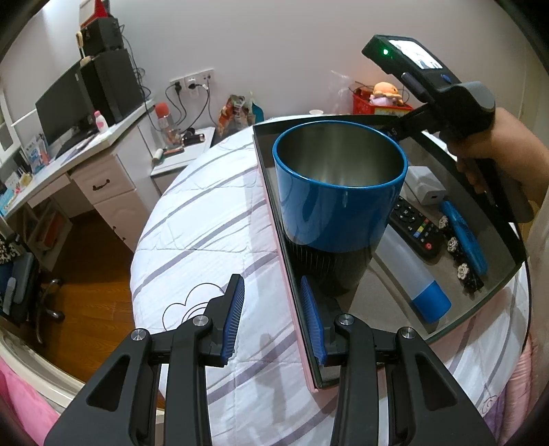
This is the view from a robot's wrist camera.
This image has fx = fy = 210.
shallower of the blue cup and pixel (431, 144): the blue cup
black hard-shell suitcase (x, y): not in frame
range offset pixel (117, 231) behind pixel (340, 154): 772 mm
